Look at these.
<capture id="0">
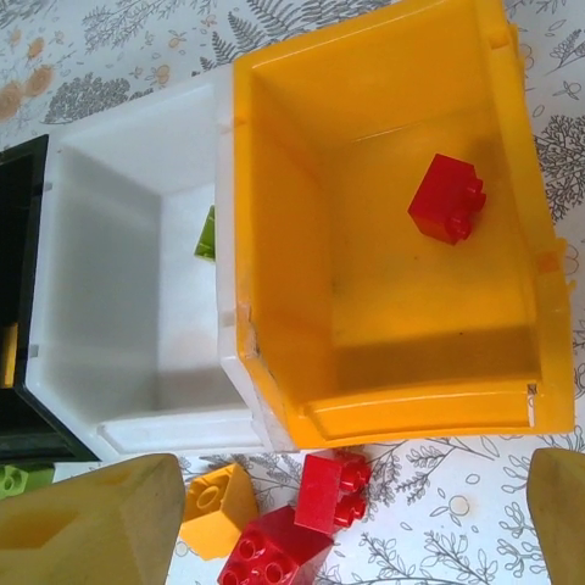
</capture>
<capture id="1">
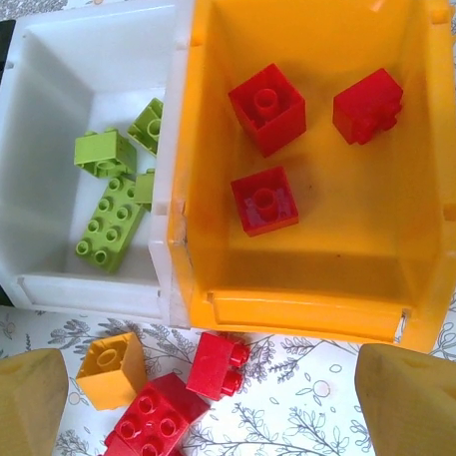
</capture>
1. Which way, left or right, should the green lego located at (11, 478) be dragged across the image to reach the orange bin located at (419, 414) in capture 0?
right
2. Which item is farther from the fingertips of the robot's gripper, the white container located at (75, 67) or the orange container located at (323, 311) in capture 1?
white container
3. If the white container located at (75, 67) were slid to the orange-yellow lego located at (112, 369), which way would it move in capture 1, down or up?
down
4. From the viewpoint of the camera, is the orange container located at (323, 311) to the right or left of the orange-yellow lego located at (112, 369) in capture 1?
right
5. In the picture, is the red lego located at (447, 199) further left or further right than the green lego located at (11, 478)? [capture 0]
right
